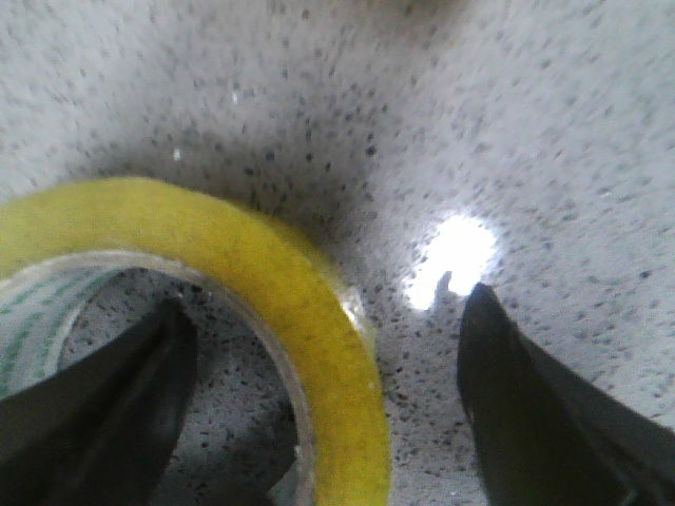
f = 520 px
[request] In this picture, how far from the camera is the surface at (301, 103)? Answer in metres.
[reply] 0.152 m
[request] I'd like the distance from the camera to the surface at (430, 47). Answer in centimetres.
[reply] 15.1 cm
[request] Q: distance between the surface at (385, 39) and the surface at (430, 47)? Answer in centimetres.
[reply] 1.3 cm
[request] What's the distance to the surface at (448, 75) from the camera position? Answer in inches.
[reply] 5.9 in
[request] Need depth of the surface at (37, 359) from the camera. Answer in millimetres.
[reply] 146 mm
